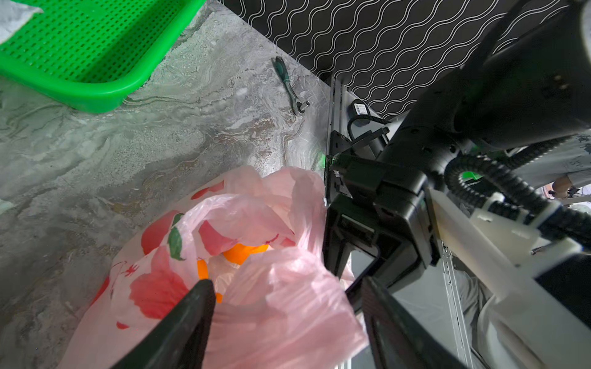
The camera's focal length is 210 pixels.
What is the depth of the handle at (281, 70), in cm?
49.8
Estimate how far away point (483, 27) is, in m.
0.485
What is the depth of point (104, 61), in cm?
30.7
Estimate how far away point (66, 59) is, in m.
0.280
